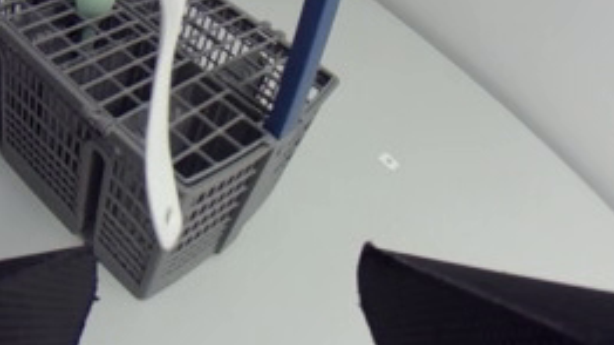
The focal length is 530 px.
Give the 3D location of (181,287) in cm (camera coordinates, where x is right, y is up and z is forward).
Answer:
(-7.9, -7.5, 33.1)

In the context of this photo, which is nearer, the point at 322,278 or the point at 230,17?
the point at 230,17

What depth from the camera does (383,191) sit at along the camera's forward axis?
471 mm

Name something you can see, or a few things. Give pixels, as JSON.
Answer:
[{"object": "utensil", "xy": [162, 55]}]

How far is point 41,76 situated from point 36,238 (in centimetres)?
11.3

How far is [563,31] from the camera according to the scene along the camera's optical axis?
0.601 m

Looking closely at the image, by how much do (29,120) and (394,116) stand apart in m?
0.375

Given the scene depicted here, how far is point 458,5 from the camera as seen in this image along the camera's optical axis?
681mm

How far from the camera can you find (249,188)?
0.969 ft

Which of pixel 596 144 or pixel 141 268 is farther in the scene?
pixel 596 144

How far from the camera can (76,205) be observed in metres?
0.301

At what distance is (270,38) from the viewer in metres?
0.334

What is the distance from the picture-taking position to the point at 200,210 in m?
0.266

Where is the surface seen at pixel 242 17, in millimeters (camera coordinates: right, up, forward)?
(-42, 102, 341)

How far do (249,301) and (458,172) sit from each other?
28.2cm

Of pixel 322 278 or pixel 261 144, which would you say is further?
pixel 322 278

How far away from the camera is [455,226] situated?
47.7 centimetres

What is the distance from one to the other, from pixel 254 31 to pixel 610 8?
1.538 feet
